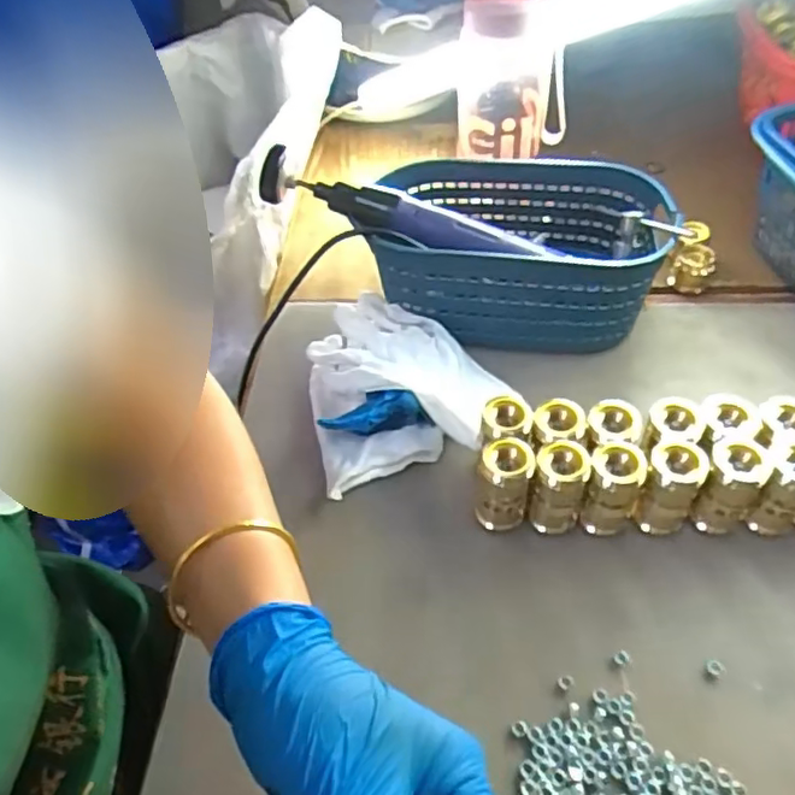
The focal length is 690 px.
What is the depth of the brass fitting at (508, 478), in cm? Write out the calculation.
Opposite edges: (512, 437), (493, 531)
True span ≈ 6.0 cm
Span in the image = √((512 − 493)² + (531 − 437)²) = 96 px
Distance from the camera = focal length × true span / span in the image = 690 × 6.0 / 96 = 43.1 cm
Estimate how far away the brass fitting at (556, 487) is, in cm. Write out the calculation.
Opposite edges: (567, 440), (553, 534)
True span ≈ 6.0 cm
Span in the image = √((567 − 553)² + (534 − 440)²) = 95 px
Distance from the camera = focal length × true span / span in the image = 690 × 6.0 / 95 = 43.6 cm
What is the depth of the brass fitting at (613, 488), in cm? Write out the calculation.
Opposite edges: (624, 441), (606, 535)
True span ≈ 6.0 cm
Span in the image = √((624 − 606)² + (535 − 441)²) = 96 px
Distance from the camera = focal length × true span / span in the image = 690 × 6.0 / 96 = 43.1 cm
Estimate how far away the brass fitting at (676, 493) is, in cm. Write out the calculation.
Opposite edges: (685, 441), (660, 535)
True span ≈ 6.0 cm
Span in the image = √((685 − 660)² + (535 − 441)²) = 97 px
Distance from the camera = focal length × true span / span in the image = 690 × 6.0 / 97 = 42.7 cm
